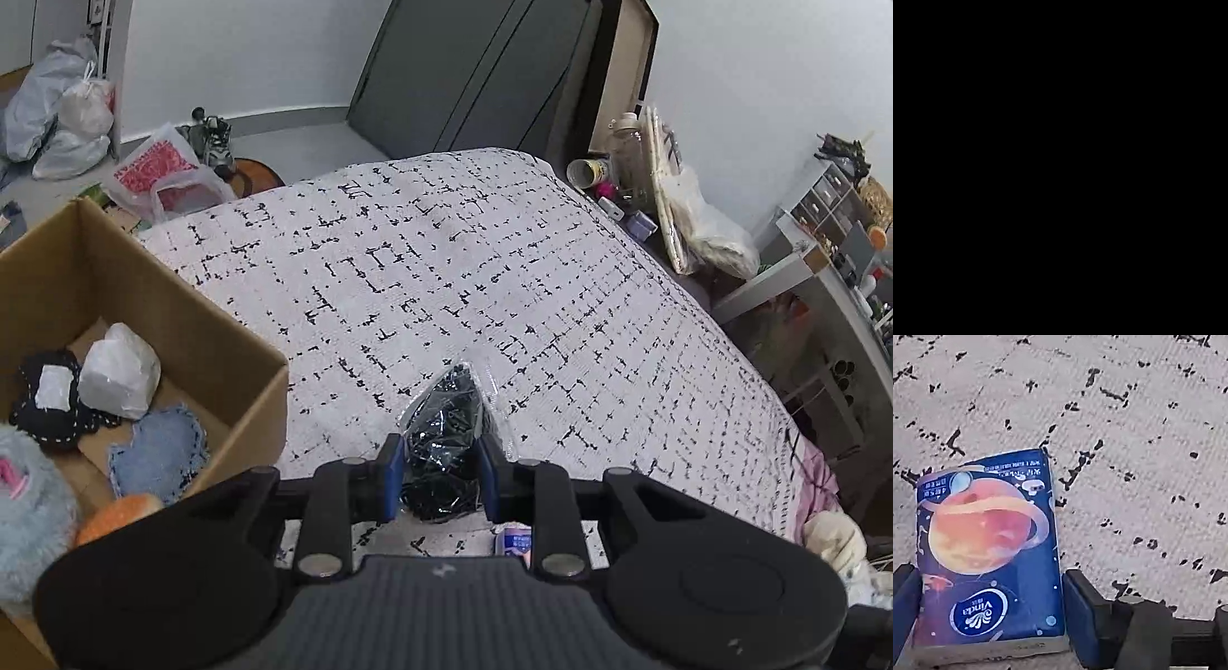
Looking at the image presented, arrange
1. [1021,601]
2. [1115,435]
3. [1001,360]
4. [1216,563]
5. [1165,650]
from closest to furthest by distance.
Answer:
[1165,650], [1021,601], [1216,563], [1115,435], [1001,360]

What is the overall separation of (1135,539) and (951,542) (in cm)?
6.8

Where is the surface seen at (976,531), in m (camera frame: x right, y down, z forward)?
(-0.025, 0.009, 0.141)

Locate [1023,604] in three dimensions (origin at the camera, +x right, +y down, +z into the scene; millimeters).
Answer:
(-9, 28, 128)

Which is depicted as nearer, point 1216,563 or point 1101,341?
point 1216,563

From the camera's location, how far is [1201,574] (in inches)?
6.36

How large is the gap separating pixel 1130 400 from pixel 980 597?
0.113m

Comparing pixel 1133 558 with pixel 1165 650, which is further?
pixel 1133 558

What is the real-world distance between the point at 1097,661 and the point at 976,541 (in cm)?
5.7

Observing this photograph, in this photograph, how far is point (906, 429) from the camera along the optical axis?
20.3 cm

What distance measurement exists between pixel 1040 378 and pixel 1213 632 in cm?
14.9

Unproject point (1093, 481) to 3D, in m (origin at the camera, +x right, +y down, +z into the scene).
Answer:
(0.013, -0.008, 0.185)

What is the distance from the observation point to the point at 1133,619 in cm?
9.2

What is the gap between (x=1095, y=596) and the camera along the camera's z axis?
4.42 inches

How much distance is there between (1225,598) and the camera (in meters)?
0.154

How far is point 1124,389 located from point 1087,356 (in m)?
0.026

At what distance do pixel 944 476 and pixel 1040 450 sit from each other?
0.113 feet

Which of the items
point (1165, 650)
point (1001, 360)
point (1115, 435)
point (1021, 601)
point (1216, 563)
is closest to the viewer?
point (1165, 650)

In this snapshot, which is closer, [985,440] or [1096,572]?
[1096,572]

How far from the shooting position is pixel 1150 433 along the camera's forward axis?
0.194 m

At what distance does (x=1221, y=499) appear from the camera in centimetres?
17.8

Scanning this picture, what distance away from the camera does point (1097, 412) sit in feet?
0.655

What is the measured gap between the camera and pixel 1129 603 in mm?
100
